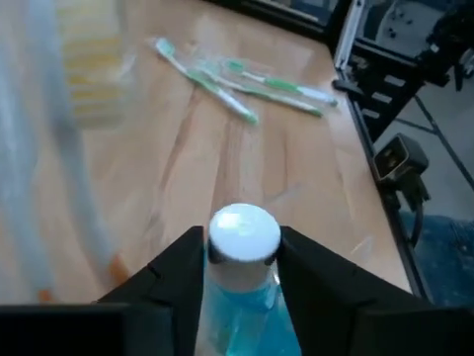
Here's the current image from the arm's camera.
**How much further along its pointing direction must the tool tip go to reach the level of the toothbrush at (x=234, y=64)?**
41.0 cm

**As the gripper's camera sees it, which way, up or down, to aim at the toothbrush at (x=234, y=64)?**
up

